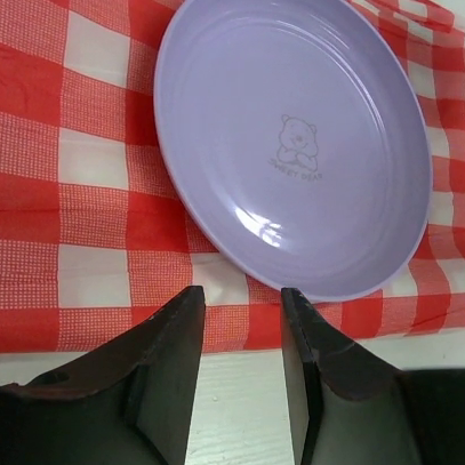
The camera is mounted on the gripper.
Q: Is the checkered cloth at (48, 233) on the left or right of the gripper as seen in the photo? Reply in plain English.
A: To line up with the checkered cloth, the gripper must shift left.
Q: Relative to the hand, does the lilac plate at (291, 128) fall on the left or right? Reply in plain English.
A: For alignment with the lilac plate, the direction of travel is right.
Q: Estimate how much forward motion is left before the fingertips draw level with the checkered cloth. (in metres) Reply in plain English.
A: Counting only the direction the gripper points, the checkered cloth is ahead of the jaw tips by 0.038 meters.
